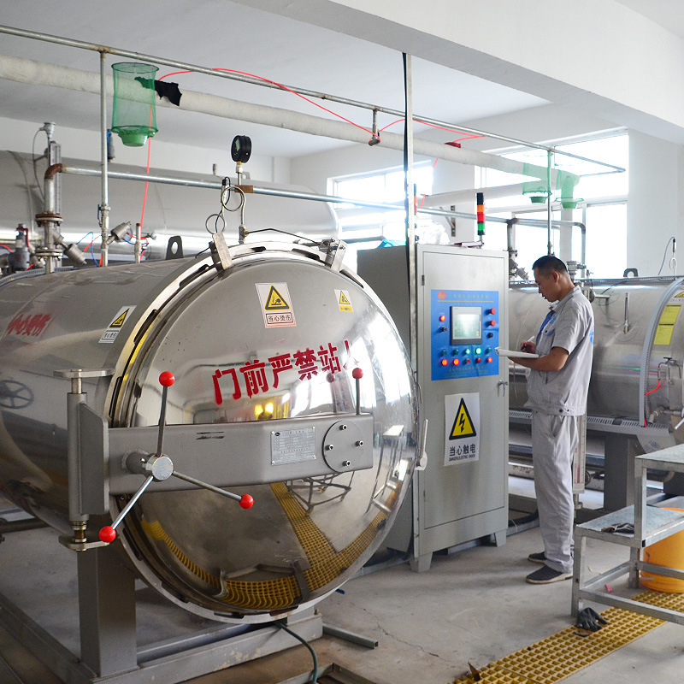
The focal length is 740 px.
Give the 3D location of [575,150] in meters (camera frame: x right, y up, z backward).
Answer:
(2.21, 1.81, -6.99)

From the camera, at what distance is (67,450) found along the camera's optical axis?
5.32ft

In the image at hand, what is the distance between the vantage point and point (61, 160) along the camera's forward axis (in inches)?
148

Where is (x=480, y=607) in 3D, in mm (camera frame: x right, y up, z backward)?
(513, -980, -2732)

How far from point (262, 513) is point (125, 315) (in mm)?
534

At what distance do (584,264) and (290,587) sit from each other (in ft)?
11.4

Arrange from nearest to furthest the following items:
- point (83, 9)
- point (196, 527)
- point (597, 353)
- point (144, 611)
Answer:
point (196, 527) → point (144, 611) → point (597, 353) → point (83, 9)

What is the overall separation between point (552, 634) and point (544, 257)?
5.04ft

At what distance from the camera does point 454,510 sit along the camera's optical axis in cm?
324

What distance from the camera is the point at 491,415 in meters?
3.40

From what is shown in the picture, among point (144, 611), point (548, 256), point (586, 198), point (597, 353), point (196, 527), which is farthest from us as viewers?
point (586, 198)

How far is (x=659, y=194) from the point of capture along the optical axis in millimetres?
6219

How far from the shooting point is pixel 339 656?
2.31 meters

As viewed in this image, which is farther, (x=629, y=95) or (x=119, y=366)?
(x=629, y=95)

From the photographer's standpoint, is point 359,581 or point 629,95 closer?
point 359,581

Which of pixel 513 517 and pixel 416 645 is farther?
pixel 513 517

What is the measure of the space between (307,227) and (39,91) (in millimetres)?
3010

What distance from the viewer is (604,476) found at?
12.7 ft

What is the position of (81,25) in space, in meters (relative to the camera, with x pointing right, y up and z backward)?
(-1.82, 2.22, -5.18)

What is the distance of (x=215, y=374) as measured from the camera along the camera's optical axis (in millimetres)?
1518

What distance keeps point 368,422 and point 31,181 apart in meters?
3.07

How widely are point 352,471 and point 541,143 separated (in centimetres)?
611

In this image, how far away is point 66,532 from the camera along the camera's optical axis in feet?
5.96
